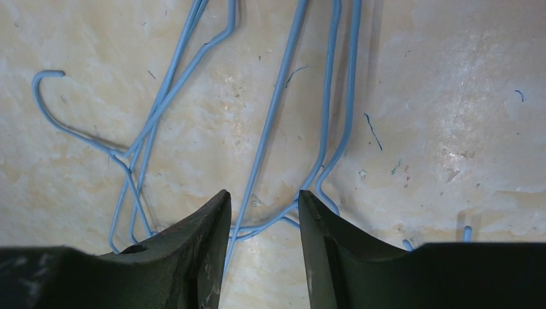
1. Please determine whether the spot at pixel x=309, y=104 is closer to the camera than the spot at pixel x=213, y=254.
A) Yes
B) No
B
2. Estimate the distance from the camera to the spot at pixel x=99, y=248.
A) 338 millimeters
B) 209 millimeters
A
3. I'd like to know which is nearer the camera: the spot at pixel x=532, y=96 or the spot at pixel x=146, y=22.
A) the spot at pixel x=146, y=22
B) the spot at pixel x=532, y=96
B
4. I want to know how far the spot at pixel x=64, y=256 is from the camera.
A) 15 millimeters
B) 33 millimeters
B
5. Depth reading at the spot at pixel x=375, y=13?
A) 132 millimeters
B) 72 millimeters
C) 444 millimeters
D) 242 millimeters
A
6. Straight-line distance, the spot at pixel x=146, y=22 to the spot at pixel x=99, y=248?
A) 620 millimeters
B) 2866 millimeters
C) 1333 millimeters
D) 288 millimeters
D
